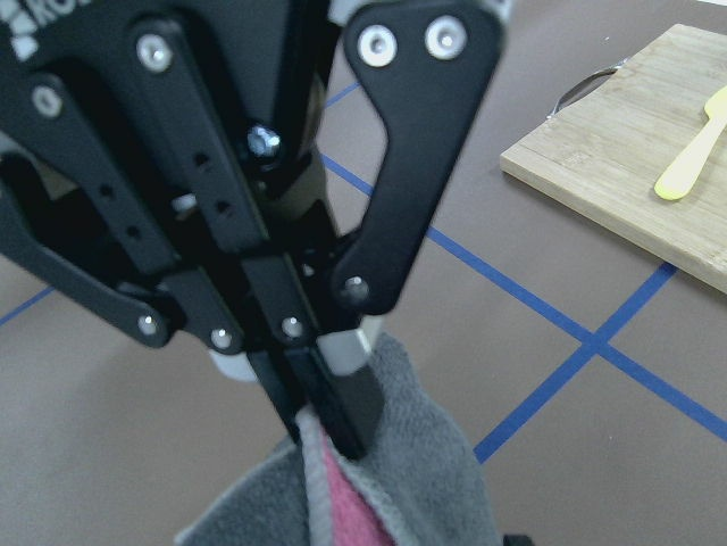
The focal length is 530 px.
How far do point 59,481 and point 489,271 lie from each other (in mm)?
347

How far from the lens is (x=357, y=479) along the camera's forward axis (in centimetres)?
13.6

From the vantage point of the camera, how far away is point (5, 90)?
93mm

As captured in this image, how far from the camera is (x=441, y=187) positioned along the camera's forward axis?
9.1 centimetres

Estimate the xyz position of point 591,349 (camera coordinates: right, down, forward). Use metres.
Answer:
(0.144, 0.050, 0.334)

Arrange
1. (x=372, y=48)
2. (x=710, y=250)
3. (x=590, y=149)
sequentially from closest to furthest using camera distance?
(x=372, y=48)
(x=710, y=250)
(x=590, y=149)

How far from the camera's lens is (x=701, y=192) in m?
0.37

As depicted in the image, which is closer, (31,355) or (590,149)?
(590,149)

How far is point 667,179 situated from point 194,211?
1.215ft

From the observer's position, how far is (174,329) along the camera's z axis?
12.3 centimetres

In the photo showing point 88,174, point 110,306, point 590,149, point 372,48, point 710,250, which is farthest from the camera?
point 590,149

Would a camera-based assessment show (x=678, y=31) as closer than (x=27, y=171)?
No

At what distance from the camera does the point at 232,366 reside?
12.8cm

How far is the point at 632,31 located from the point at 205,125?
588mm

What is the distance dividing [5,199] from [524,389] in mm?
294

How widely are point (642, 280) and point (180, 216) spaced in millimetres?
336

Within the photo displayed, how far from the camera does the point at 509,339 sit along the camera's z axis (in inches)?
13.89

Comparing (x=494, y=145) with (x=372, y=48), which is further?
(x=494, y=145)

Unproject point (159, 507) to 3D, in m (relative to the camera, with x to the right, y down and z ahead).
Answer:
(-0.134, 0.154, 0.341)

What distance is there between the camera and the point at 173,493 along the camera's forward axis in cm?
34.6

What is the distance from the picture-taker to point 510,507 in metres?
0.29

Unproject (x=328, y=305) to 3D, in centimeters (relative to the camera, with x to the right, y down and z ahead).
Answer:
(-0.8, 0.7, 11.5)

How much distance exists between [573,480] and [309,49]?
28.0cm
